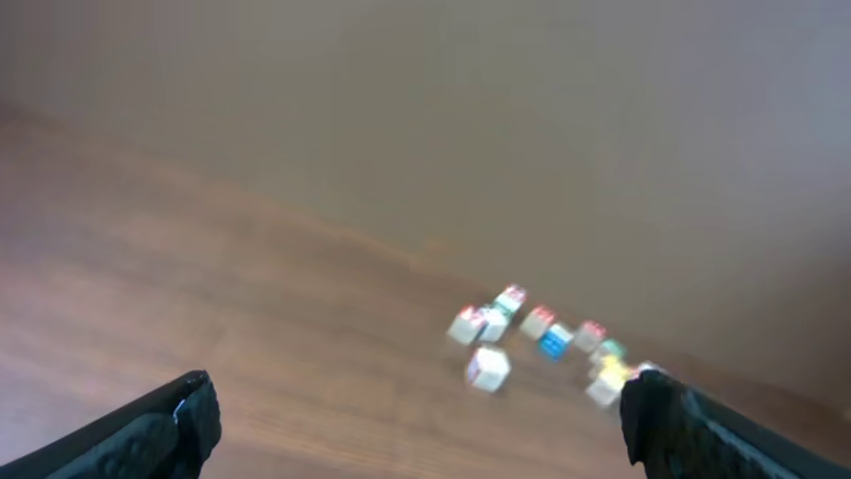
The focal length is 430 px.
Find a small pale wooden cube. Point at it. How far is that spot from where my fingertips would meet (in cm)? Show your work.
Where the fingertips would meet: at (423, 393), depth ≈ 9.5 cm
Small pale wooden cube: at (488, 367), depth ≈ 44.1 cm
Ahead = object depth − fingertip depth = 44.1 − 9.5 = 34.6 cm
Right of the fingertips ≈ 6.3 cm
Down from the fingertips ≈ 9.6 cm
Straight-line distance = √(ahead² + right² + down²) = √(34.6² + 6.3² + 9.6²) = 36.5 cm
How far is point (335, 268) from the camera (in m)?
0.538
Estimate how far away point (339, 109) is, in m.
0.572
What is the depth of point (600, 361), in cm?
59.9
